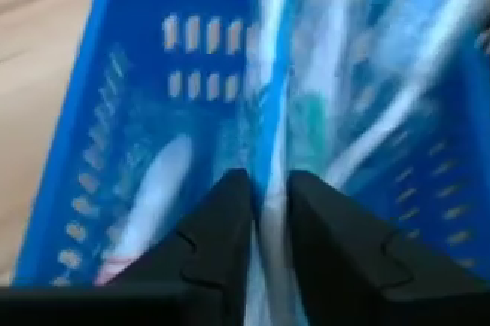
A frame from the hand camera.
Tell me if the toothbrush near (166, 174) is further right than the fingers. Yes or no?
no

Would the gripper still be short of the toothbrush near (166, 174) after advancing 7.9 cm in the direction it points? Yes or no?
no

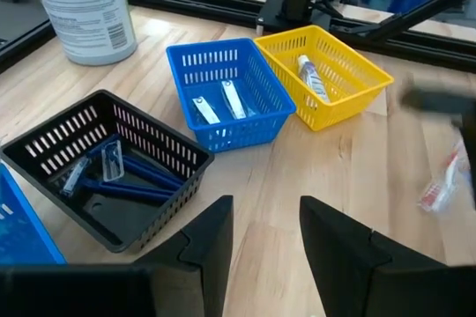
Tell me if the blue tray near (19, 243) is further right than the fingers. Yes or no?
no

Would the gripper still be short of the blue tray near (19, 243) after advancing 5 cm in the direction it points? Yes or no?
yes

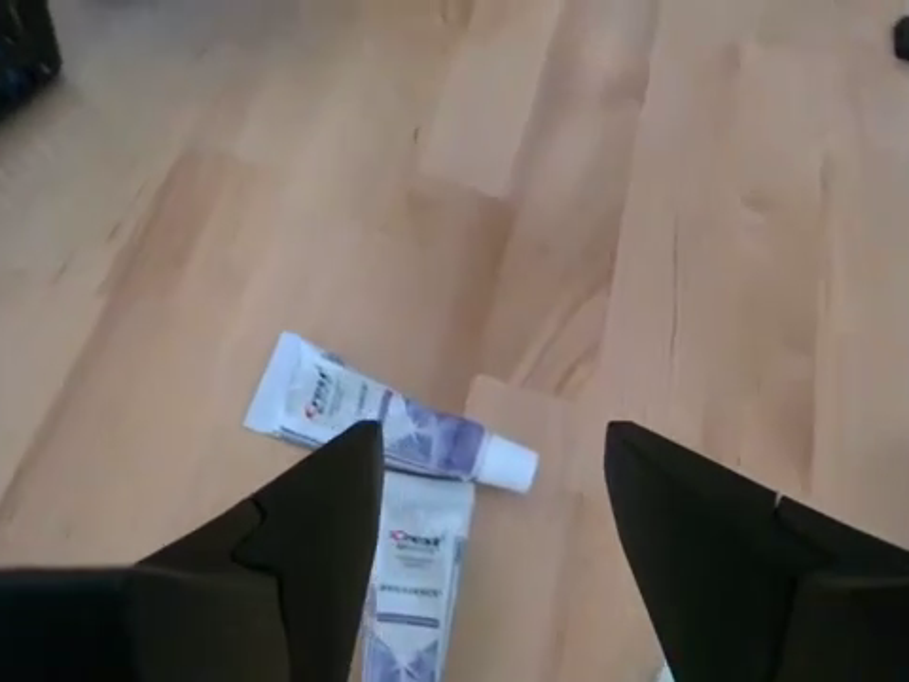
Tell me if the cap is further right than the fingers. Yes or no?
yes

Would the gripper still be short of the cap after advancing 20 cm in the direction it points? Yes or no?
no

